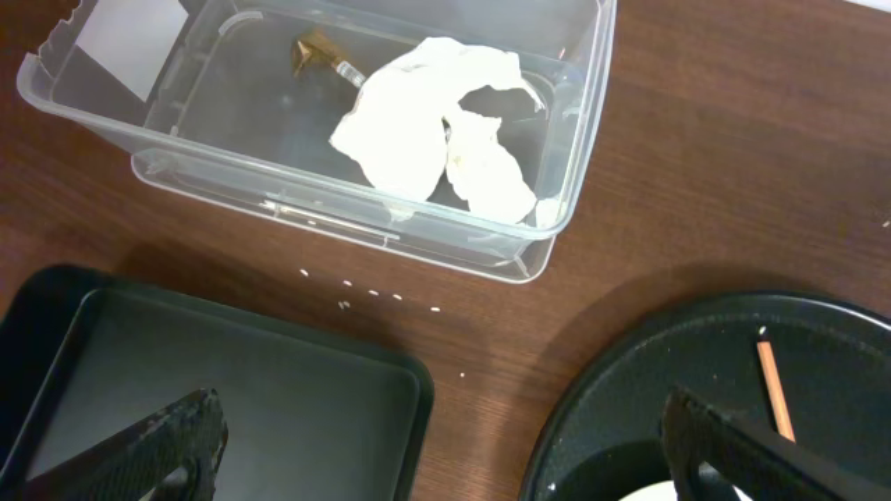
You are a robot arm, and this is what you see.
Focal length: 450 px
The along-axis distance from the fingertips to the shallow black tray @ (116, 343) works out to 183 millimetres.
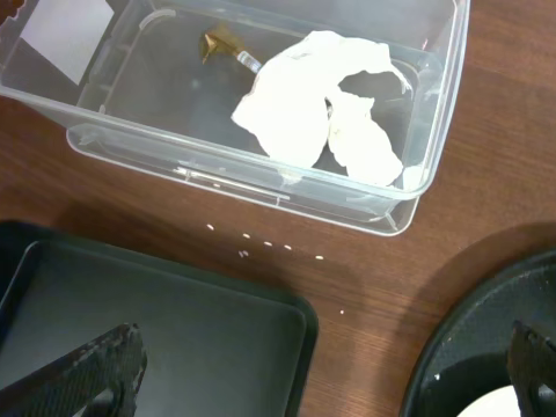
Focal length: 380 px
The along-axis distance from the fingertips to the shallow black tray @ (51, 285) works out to 185 millimetres.
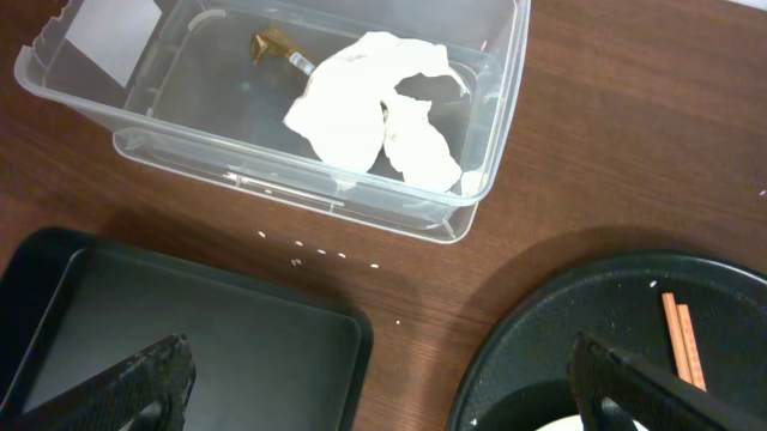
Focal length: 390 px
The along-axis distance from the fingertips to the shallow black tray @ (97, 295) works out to 184 millimetres.
